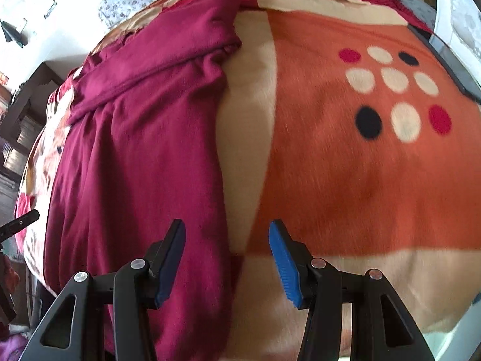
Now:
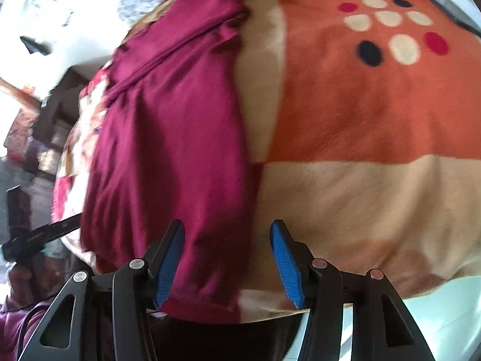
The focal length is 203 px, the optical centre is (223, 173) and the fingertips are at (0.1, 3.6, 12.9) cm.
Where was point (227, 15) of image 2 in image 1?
[215, 45]
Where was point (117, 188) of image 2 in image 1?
[81, 236]
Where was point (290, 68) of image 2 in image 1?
[280, 132]
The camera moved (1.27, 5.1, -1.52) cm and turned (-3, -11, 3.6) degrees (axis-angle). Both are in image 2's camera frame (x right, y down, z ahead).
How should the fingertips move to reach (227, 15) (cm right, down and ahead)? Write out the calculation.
Same point in image 1: (215, 45)
Lens distortion: too large to triangulate
Estimated depth: about 21.2 cm
Right of the camera: about 0.5 cm
Down from the camera: about -21.4 cm
Offset = (right, down, depth) - fingertips = (0.5, -21.4, 21.2) - (0.1, 3.6, 12.9) = (0.4, -25.0, 8.3) cm
Between the fingers? no
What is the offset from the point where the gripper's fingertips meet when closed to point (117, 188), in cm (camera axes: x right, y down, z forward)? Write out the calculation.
Same point in image 1: (81, 236)
Lens distortion: too large to triangulate
Estimated depth: about 22.2 cm
Right of the camera: about -12.9 cm
Down from the camera: about 1.7 cm
Offset = (right, down, depth) - fingertips = (-12.9, 1.7, 22.2) - (0.1, 3.6, 12.9) = (-13.0, -1.9, 9.3) cm
Between the fingers? no
